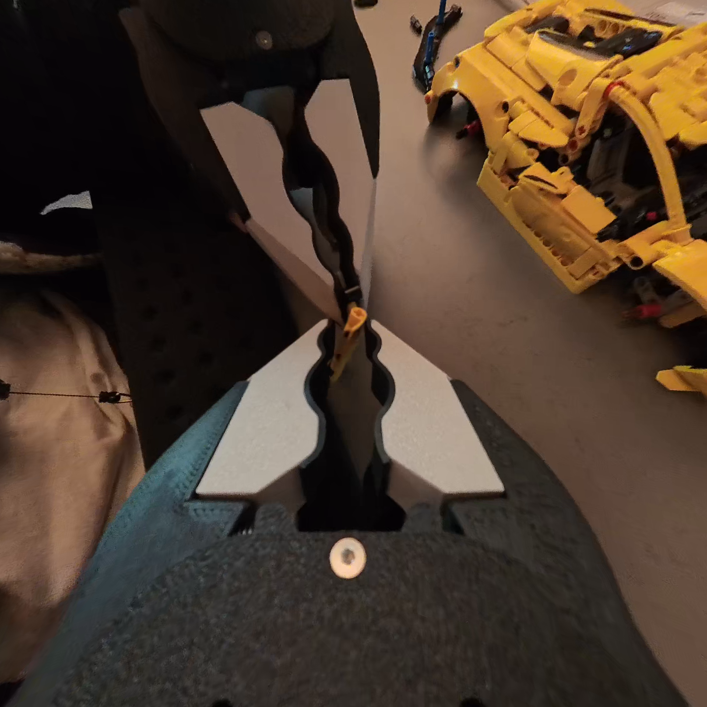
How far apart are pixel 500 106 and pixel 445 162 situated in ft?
0.16

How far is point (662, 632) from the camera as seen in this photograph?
0.427 ft

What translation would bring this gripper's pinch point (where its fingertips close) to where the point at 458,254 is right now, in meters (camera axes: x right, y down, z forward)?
(0.070, -0.050, 0.043)

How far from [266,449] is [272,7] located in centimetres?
15.8

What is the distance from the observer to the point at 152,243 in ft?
0.64

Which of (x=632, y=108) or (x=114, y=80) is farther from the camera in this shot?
(x=114, y=80)

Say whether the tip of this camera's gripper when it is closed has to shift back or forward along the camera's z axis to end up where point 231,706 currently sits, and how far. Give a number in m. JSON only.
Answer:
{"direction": "back", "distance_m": 0.114}

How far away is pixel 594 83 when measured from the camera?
0.14 meters

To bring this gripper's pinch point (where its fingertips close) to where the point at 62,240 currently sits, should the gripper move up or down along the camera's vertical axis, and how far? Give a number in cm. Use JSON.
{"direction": "up", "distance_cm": 6.7}

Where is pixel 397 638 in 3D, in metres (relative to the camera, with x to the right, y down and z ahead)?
(0.006, 0.040, 0.041)

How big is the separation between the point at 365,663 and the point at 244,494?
1.43 inches

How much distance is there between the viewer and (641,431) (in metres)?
0.15

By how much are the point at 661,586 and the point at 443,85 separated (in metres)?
0.30

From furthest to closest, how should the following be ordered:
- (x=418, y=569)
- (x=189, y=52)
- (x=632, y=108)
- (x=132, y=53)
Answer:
(x=132, y=53) > (x=632, y=108) > (x=189, y=52) > (x=418, y=569)

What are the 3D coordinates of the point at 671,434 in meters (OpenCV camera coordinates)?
(0.163, 0.042, 0.153)

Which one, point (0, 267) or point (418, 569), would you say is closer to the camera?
point (418, 569)

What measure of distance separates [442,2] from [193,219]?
265mm

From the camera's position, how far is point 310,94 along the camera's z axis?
0.437 feet

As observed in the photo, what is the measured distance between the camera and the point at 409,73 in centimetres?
24.8

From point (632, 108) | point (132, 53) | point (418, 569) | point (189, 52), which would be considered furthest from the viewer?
point (132, 53)

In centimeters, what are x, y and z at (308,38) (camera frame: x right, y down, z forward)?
(-1.8, -12.4, 11.7)

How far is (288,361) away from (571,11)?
268 millimetres

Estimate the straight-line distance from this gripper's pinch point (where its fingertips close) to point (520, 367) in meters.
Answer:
0.10

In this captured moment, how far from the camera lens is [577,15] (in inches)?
6.91

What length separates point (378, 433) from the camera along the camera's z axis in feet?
0.25

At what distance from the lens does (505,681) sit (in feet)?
0.12
